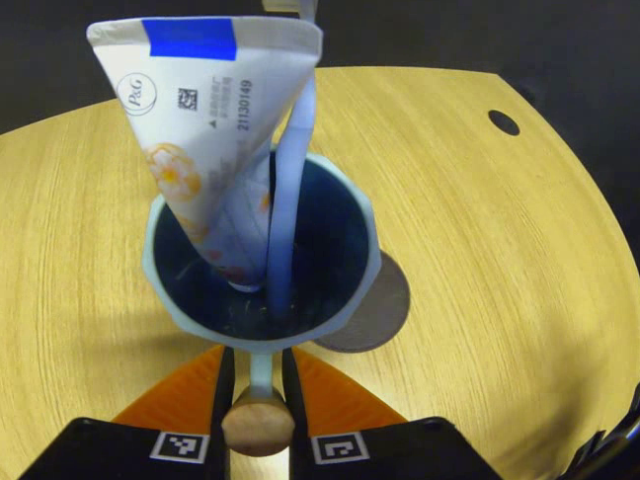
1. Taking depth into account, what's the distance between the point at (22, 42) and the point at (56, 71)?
about 6.1cm
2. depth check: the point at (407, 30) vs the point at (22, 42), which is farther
the point at (407, 30)
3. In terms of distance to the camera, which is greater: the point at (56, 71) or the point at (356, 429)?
the point at (56, 71)
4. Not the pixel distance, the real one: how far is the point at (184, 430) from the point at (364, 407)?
about 5.7cm
